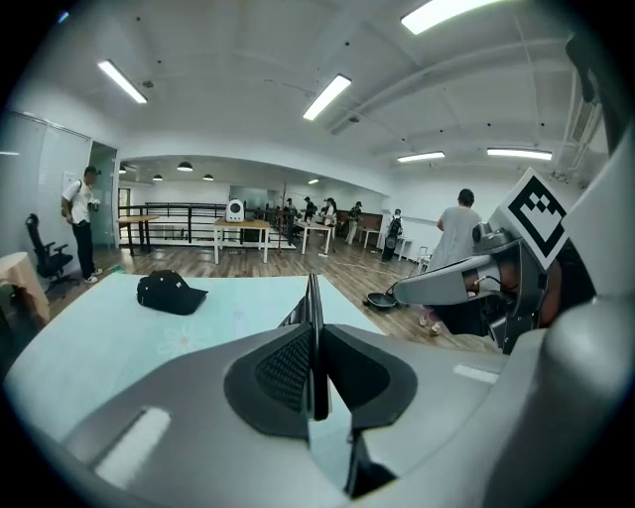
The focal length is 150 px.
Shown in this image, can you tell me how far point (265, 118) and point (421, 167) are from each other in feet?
15.686

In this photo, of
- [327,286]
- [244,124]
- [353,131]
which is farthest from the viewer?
[353,131]

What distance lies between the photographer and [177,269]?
190.7cm

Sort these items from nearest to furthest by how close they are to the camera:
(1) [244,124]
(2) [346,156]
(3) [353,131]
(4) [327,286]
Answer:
(4) [327,286] < (1) [244,124] < (3) [353,131] < (2) [346,156]

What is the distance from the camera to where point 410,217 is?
176.62 inches

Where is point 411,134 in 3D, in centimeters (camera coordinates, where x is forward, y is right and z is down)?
(266.4, 227.5, -280.4)

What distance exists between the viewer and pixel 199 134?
7.497ft

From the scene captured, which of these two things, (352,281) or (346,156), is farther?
(346,156)

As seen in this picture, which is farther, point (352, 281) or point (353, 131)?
point (353, 131)

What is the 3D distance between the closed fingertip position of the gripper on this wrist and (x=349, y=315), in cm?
50.5

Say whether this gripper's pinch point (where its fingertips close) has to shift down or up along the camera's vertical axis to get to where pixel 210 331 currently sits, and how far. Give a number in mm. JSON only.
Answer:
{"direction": "down", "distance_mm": 188}

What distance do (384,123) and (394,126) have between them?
248mm

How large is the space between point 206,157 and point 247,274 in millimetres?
2892

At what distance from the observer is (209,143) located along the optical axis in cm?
245.4

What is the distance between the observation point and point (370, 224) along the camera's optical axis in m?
5.834

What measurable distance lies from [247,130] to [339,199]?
4182mm

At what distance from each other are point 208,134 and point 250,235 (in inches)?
109.42

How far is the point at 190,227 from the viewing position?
2873 millimetres

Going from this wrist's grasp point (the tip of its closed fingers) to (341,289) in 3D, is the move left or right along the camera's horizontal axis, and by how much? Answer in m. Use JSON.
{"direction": "right", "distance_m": 0.397}

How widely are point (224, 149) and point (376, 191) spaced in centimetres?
458.0

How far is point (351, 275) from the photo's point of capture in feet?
9.505

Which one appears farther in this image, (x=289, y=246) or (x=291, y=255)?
(x=289, y=246)

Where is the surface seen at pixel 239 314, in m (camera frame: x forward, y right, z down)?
(0.469, -0.268, 0.221)

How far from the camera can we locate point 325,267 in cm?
310.0

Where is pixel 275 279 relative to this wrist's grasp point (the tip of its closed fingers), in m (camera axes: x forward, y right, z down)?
(0.656, -0.223, 0.094)

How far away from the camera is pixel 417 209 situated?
4215mm

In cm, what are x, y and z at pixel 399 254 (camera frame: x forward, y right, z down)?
(476.7, 287.4, 10.8)
